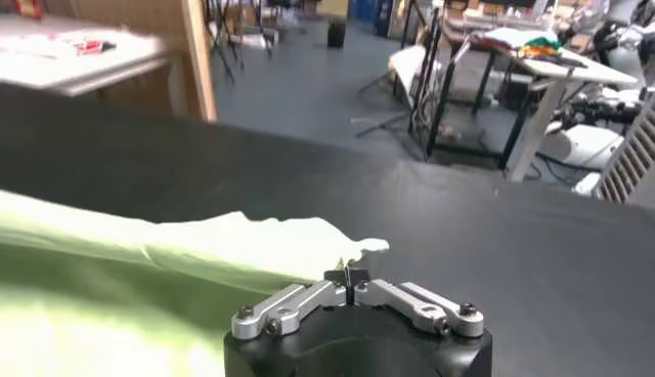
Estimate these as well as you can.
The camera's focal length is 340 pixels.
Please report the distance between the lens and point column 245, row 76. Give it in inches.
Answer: Close to 133.7 in.
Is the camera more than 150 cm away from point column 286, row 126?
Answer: Yep.
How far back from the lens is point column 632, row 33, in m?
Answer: That's 1.763 m.
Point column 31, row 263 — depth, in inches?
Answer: 11.6 in, roughly.
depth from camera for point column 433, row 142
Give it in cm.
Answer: Somewhere near 219.3 cm.
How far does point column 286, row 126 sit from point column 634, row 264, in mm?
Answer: approx 2324 mm
